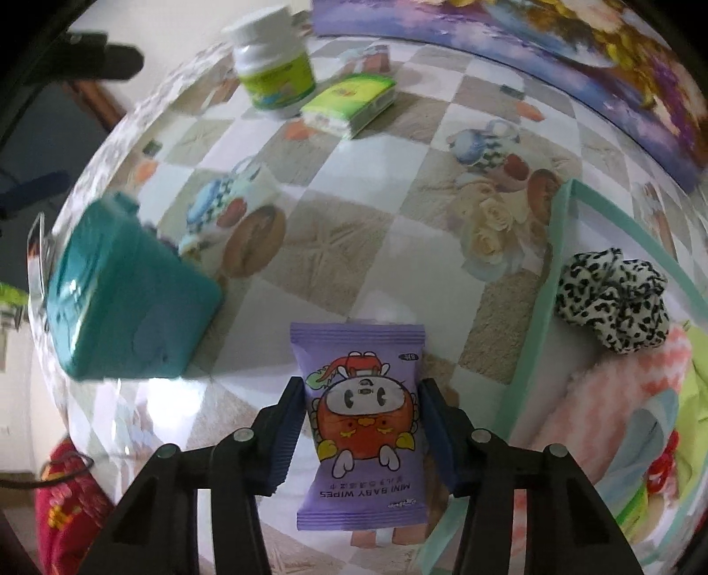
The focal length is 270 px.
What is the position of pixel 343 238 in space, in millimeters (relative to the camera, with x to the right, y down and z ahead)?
(-8, -41, 148)

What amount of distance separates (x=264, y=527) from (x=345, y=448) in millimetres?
89

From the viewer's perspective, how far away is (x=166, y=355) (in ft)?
0.399

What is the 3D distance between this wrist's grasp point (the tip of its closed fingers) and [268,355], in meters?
0.052

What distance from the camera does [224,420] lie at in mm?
133

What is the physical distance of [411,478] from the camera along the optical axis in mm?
96

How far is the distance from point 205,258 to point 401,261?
0.126 metres

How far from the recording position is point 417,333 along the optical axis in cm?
12.5

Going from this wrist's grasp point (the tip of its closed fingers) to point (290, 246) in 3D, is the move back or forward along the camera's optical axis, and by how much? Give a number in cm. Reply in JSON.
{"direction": "forward", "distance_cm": 2.2}

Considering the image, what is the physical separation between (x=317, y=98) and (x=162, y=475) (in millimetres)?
230

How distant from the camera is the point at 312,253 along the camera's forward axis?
0.486 feet

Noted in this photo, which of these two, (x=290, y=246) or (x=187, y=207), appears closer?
(x=290, y=246)

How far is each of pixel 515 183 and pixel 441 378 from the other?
13.3 centimetres

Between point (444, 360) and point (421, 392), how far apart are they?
23 millimetres

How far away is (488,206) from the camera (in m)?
0.141

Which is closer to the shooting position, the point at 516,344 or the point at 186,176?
the point at 516,344

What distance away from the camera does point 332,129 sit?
0.159 m

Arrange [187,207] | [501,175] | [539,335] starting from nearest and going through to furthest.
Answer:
[539,335]
[501,175]
[187,207]

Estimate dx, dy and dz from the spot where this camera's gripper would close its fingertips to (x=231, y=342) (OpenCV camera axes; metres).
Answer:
(-0.074, -0.019, 0.014)

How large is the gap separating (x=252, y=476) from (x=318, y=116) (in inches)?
7.89

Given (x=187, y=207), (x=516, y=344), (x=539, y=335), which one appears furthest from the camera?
(x=187, y=207)

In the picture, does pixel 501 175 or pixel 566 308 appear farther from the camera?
pixel 501 175

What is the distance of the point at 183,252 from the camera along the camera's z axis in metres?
0.163

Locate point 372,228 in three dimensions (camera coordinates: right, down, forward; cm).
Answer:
(0.8, -4.7, 14.7)

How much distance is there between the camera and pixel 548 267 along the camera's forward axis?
0.123 meters

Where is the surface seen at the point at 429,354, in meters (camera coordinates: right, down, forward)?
(0.034, 0.021, 0.128)

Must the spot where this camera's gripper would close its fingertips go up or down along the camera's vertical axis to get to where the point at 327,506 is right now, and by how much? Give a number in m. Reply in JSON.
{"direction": "down", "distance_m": 0.039}
